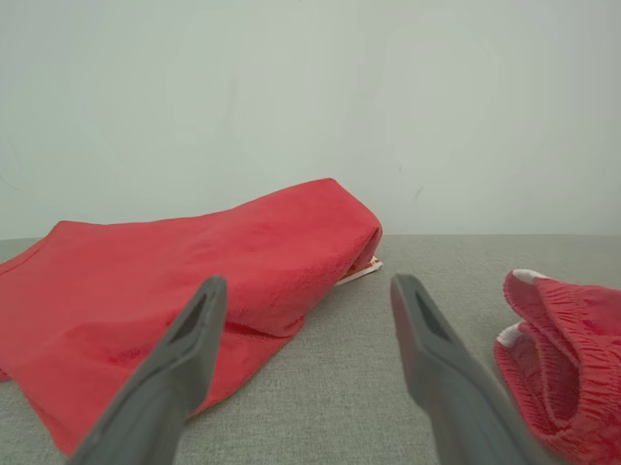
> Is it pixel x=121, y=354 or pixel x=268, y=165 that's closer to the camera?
pixel x=121, y=354
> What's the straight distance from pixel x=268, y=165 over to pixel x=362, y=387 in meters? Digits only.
0.418
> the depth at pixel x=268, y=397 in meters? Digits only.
0.234
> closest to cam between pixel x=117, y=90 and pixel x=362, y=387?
pixel x=362, y=387
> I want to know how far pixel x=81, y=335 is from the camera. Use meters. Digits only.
0.214
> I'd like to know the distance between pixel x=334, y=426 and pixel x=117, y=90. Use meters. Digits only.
0.518
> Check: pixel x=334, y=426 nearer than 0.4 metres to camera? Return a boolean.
True
